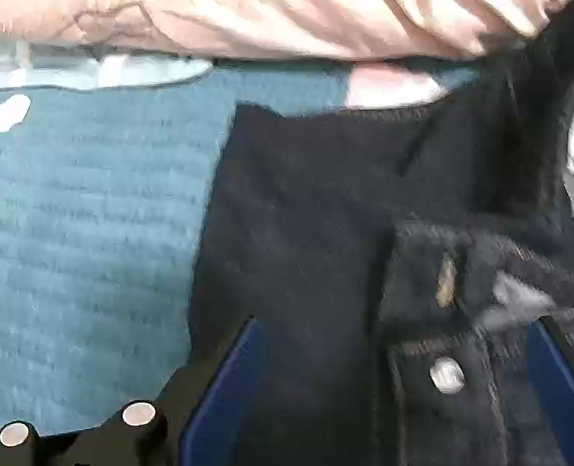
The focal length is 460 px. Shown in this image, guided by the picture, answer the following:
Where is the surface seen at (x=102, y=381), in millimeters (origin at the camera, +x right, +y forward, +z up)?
(-89, 197, -68)

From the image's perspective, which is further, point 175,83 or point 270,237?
point 175,83

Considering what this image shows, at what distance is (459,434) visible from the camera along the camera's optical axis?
16.0 centimetres

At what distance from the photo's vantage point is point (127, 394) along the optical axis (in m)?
0.193

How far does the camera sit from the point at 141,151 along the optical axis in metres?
0.268

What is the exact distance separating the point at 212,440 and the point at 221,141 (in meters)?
0.207

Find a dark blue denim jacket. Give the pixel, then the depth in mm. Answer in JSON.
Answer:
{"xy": [319, 202], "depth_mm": 223}

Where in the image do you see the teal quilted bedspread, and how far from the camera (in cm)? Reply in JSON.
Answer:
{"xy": [55, 187], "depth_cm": 26.0}

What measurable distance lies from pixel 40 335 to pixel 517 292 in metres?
0.227

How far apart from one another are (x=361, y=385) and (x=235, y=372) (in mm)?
97

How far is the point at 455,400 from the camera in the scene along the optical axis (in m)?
0.165

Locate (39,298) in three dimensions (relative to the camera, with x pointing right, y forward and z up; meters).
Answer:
(-0.134, 0.221, -0.035)

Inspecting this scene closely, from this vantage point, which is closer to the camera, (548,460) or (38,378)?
(548,460)

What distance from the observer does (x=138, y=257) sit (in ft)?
0.754

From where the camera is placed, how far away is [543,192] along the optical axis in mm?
177

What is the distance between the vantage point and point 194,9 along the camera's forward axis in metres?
0.251

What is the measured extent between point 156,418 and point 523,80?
22.9cm

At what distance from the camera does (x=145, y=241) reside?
9.25 inches
